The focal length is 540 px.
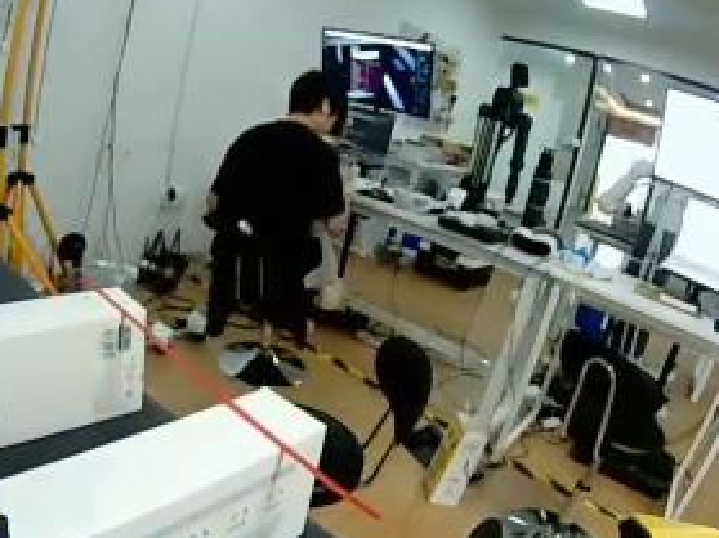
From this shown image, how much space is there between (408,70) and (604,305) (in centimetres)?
137.5

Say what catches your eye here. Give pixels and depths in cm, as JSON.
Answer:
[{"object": "tape", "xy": [261, 428], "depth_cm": 33.5}]

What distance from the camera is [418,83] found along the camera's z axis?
2.361 metres

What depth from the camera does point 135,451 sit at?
28.5cm

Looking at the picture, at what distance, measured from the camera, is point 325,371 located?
2.306 metres

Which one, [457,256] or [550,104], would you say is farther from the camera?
[550,104]

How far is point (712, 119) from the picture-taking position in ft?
5.282

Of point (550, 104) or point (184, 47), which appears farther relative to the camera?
point (550, 104)

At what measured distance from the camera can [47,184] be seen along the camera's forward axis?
7.568ft

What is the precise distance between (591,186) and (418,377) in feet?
17.474

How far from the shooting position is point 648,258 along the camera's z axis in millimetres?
2502

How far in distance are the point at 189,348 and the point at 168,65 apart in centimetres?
154.7

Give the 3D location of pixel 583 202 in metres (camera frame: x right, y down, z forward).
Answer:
(2.517, -0.759, 5.703)

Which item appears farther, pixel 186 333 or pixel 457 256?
pixel 457 256

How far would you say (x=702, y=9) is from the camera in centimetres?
323.2

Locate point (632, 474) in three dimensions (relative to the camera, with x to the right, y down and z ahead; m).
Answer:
(1.121, 0.813, 1.886)

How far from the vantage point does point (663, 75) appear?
4.841 meters

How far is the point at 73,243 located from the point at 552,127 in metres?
5.153
